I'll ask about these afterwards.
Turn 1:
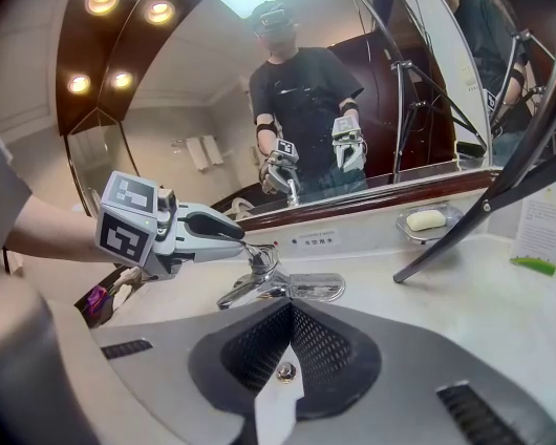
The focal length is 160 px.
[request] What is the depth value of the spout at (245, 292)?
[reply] about 24.7 centimetres
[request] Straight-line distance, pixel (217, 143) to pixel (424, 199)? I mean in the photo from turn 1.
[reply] about 210.1 centimetres
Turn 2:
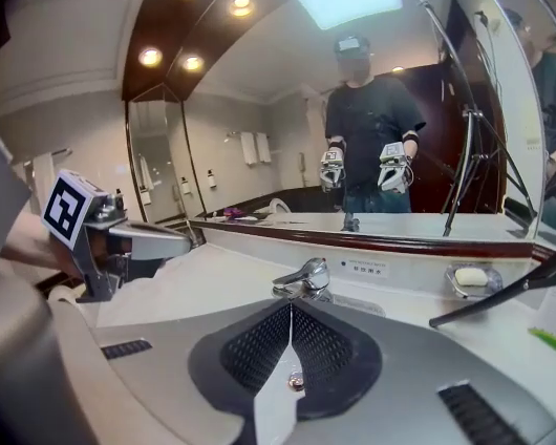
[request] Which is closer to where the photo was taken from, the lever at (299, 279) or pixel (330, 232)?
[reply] the lever at (299, 279)
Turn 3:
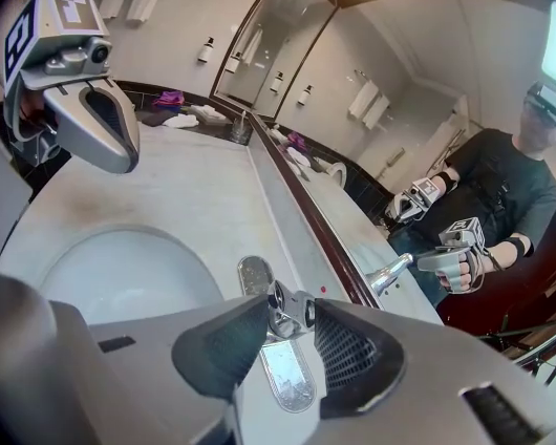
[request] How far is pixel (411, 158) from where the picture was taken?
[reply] about 115.3 centimetres
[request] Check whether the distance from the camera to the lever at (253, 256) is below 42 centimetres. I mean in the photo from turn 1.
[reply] yes
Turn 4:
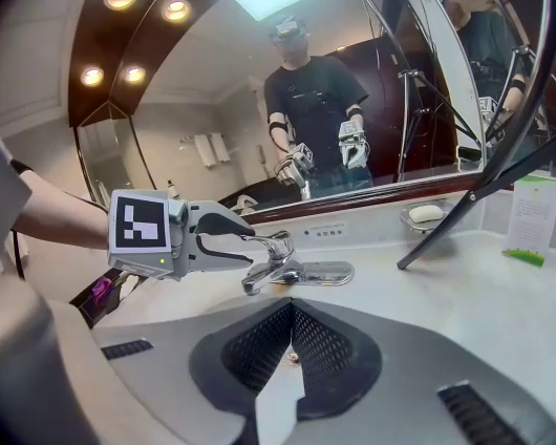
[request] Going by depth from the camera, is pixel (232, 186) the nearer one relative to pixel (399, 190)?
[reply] no
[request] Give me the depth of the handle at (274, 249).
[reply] about 30.5 centimetres
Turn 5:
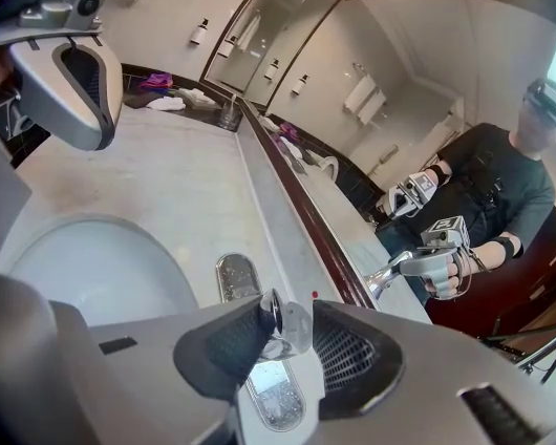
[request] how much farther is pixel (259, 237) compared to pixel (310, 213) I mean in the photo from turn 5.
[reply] about 7.6 centimetres
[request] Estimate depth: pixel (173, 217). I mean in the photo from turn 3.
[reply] about 30.3 centimetres
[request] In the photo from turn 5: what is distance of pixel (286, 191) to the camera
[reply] about 30.8 centimetres
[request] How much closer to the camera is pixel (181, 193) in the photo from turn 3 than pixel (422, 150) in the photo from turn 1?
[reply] 19.2 centimetres
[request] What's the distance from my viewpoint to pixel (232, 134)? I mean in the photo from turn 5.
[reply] about 66.0 centimetres
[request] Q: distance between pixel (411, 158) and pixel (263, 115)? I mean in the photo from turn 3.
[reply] about 143.6 centimetres
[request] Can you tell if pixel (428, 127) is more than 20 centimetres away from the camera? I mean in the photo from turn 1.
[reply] yes
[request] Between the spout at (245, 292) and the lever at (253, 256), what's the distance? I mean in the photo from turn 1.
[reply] about 6.2 centimetres
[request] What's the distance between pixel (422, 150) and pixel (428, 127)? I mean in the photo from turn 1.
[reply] about 11.8 centimetres
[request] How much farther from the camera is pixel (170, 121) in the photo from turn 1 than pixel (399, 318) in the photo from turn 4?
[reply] 116.5 centimetres
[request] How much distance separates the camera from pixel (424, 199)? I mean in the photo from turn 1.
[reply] about 20.2 centimetres
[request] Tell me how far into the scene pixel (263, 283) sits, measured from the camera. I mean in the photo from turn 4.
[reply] about 25.9 centimetres
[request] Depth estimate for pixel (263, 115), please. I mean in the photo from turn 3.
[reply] about 114.0 centimetres
